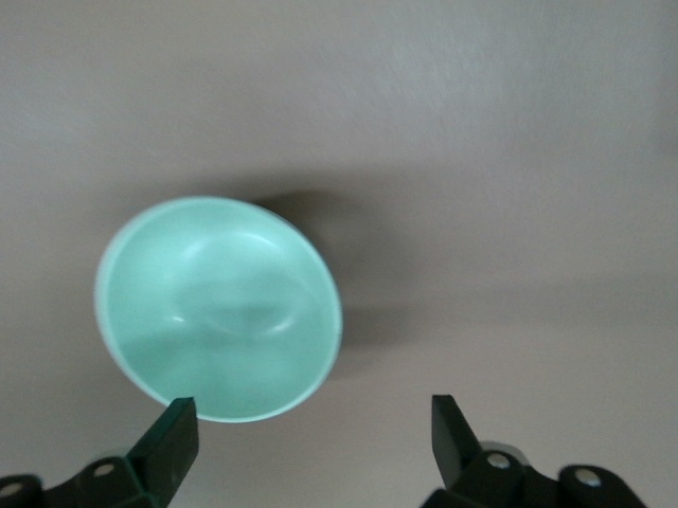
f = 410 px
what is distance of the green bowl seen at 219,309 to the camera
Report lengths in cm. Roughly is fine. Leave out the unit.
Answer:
27
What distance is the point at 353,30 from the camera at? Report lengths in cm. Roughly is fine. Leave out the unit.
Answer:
22
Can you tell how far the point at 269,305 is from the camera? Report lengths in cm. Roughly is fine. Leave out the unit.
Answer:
26
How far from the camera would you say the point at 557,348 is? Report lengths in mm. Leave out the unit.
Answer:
263
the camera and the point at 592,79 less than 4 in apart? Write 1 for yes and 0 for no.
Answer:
0
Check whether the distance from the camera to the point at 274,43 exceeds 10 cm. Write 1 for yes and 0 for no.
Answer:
1
